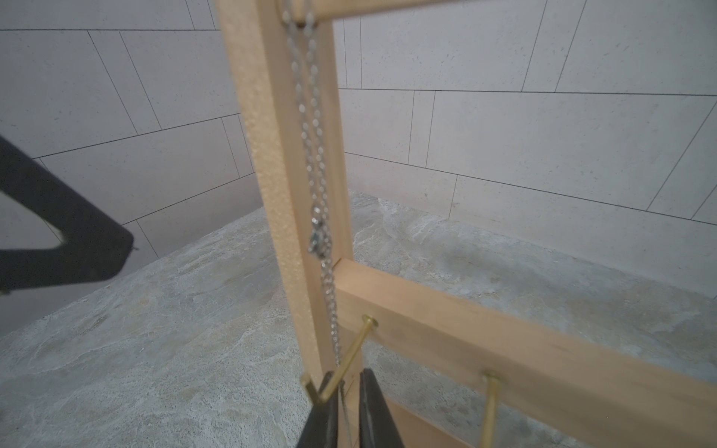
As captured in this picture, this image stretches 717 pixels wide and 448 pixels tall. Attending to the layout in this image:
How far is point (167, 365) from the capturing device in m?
0.281

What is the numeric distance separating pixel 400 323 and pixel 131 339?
0.378 m

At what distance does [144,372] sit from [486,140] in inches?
21.14

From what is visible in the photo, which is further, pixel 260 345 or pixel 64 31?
pixel 64 31

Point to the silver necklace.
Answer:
(316, 174)

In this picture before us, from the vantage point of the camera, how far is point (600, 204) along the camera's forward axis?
0.333 meters

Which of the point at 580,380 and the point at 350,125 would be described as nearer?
the point at 580,380

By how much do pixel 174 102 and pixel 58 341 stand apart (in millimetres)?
384

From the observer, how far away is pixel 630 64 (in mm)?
273

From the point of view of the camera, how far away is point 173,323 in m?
0.326

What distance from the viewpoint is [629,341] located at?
0.854ft

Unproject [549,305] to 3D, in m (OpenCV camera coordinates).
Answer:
(0.244, 0.077, 0.302)

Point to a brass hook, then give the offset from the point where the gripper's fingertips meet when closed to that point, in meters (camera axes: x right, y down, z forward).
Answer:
(349, 354), offset (0.000, -0.013, -0.008)

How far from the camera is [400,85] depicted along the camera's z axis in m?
0.443

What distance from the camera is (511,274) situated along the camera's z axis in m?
0.346

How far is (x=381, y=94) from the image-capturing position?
473mm

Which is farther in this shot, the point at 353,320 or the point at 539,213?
the point at 539,213

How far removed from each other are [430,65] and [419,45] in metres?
0.034

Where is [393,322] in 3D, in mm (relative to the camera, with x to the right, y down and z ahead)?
(16, 27, 86)
